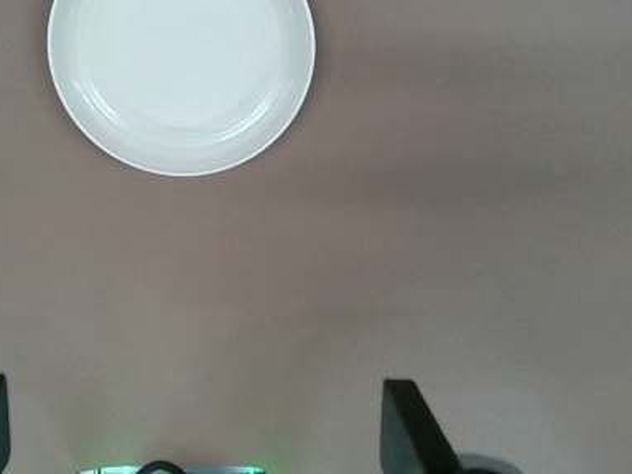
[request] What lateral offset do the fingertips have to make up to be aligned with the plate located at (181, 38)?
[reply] Left by 33 millimetres
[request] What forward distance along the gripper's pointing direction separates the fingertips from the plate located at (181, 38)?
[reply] 341 millimetres
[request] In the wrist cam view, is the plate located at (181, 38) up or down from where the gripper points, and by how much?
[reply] Up by 115 millimetres
